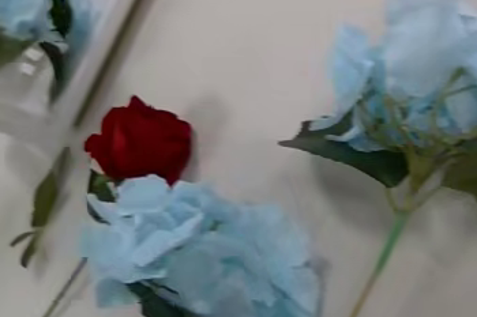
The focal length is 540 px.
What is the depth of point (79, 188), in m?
0.617
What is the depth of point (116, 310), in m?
0.472
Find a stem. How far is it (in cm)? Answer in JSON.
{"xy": [375, 274], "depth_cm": 30.0}
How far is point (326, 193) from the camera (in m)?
0.359
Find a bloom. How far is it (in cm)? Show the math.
Location: (136, 138)
Endpoints: (101, 125), (184, 166)
Size in pixels = sqrt((184 - 101)^2 + (166 - 125)^2) = 93 px
Actual size: about 7.9 cm
Depth = focal length * actual size / size in pixels = 540 * 7.9 / 93 = 45.9 cm
